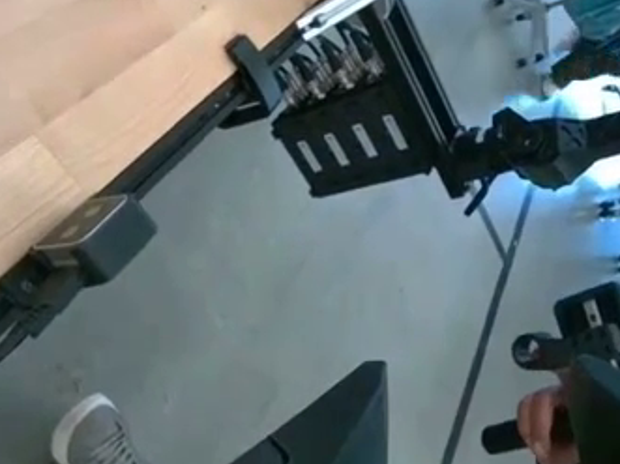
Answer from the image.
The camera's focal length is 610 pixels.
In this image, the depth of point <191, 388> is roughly 156 centimetres.
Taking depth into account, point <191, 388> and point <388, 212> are 116 centimetres apart.
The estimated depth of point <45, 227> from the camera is 37 centimetres.
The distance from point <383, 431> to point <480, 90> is 340 centimetres.
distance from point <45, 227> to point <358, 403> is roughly 32 centimetres
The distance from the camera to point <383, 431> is 9 centimetres.
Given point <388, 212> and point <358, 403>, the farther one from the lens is point <388, 212>.
